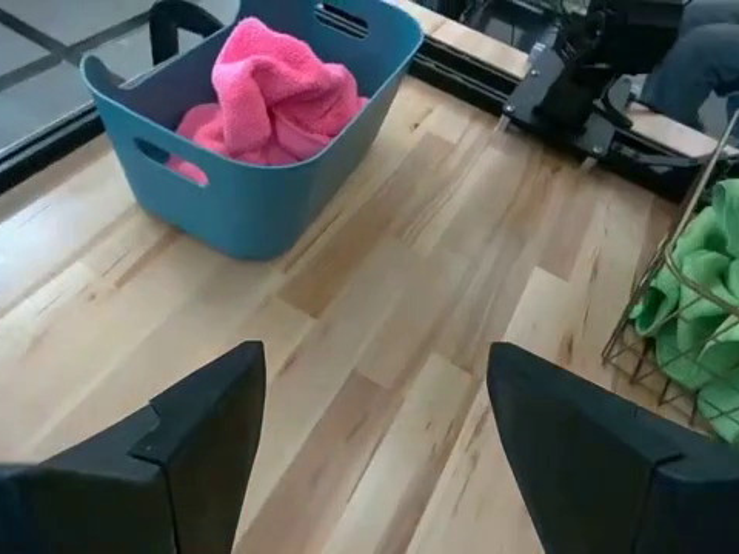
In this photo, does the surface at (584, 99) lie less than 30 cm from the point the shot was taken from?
no
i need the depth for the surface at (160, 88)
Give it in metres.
About 0.418 m from the camera.
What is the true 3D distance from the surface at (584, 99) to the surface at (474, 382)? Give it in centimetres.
Roughly 36.6 cm.
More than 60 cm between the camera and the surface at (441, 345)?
no
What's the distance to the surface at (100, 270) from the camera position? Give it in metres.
0.374 m, roughly.
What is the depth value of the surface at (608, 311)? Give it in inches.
Depth: 18.4 in.
